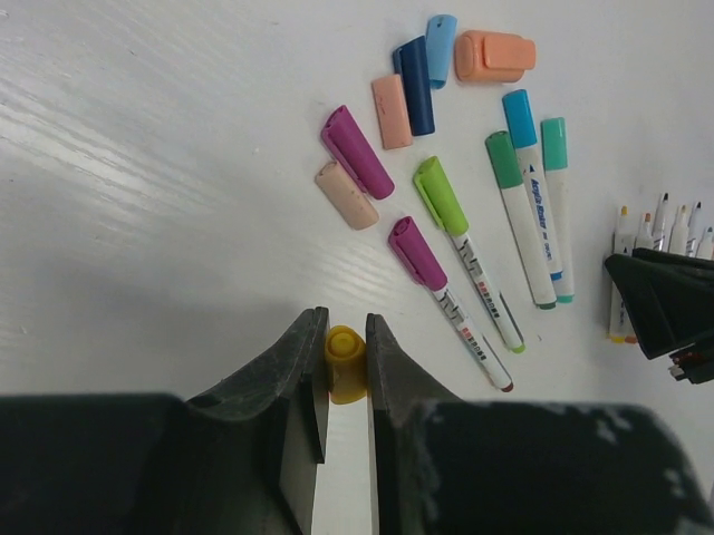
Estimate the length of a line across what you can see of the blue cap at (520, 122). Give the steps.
Actual span ≈ 3.0 cm
Edges: (513, 92), (526, 146)
Span in the image = sqrt((526 - 513)^2 + (146 - 92)^2) = 56 px
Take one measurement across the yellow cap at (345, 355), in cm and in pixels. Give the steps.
Actual span ≈ 2.4 cm
Edges: (344, 325), (347, 402)
Span in the image = sqrt((347 - 344)^2 + (402 - 325)^2) = 77 px
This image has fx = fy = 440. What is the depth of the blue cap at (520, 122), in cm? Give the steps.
Depth = focal length * actual span / span in the image = 440 * 3.0 / 56 = 23.6 cm
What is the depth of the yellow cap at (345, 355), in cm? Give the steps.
Depth = focal length * actual span / span in the image = 440 * 2.4 / 77 = 13.7 cm
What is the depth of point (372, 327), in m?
0.123
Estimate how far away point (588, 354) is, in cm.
34.4
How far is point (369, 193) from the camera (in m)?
0.191
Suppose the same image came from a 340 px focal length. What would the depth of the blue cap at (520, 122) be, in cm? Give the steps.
Depth = focal length * actual span / span in the image = 340 * 3.0 / 56 = 18.2 cm
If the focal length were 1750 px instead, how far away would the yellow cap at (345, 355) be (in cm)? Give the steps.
Depth = focal length * actual span / span in the image = 1750 * 2.4 / 77 = 54.5 cm
